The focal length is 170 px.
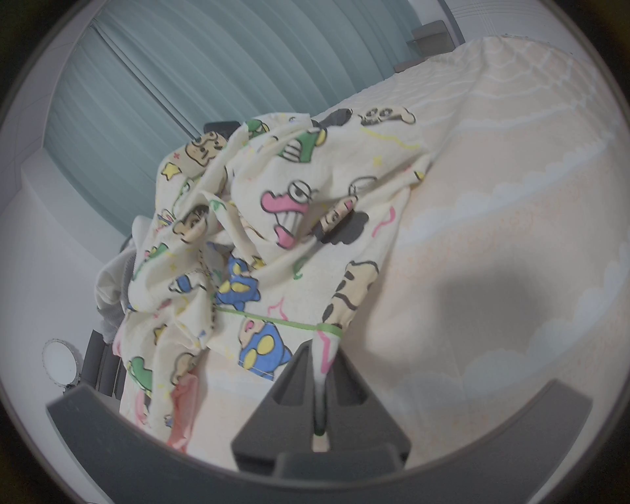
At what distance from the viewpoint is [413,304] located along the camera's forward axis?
0.071 meters

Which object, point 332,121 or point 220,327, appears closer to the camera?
point 220,327

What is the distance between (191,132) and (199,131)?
5.9cm

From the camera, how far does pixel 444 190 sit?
90 millimetres

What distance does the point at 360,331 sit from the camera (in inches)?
3.14

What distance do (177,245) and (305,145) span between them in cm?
12.7

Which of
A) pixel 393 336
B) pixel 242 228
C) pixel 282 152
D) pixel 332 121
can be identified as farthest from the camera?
pixel 332 121

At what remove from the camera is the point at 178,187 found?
0.426 ft

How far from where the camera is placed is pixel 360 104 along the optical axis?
375mm

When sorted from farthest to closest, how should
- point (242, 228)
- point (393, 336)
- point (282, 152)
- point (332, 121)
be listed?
point (332, 121) > point (242, 228) > point (282, 152) > point (393, 336)

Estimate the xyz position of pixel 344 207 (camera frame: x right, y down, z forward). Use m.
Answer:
(0.021, -0.032, 0.117)

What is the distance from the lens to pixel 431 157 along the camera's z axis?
0.108 meters

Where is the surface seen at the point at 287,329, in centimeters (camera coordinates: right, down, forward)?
(-1.7, 4.9, 10.2)

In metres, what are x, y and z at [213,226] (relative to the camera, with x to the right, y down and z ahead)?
(-0.090, -0.023, 0.136)

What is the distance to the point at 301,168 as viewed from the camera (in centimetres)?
10.4

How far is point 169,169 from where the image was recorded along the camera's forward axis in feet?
0.419

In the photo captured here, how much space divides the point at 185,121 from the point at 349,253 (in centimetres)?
142.1

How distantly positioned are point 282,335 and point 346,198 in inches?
4.06

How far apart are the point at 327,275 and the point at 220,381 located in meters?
0.121

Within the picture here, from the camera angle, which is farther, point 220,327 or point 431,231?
point 220,327

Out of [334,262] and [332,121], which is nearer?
[334,262]

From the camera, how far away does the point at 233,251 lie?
5.68 inches

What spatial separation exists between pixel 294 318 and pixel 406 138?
0.140 meters
